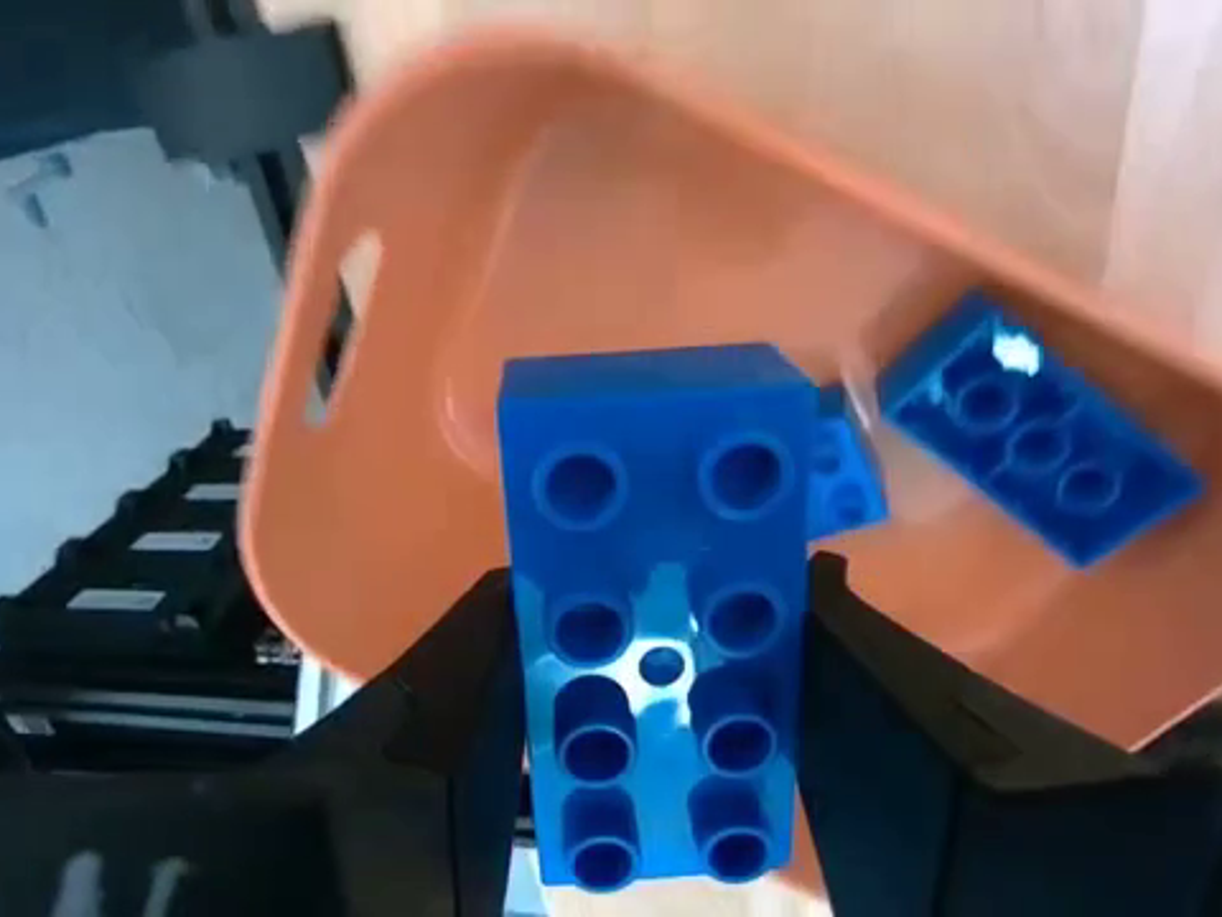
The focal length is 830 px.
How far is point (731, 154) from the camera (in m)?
0.177
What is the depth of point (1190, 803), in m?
0.040
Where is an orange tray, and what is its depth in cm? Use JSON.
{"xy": [596, 217], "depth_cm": 19.1}
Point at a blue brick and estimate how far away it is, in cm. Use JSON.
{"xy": [846, 482], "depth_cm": 19.5}
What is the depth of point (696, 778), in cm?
8.8
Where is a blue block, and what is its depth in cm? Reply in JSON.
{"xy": [653, 441], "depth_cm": 7.4}
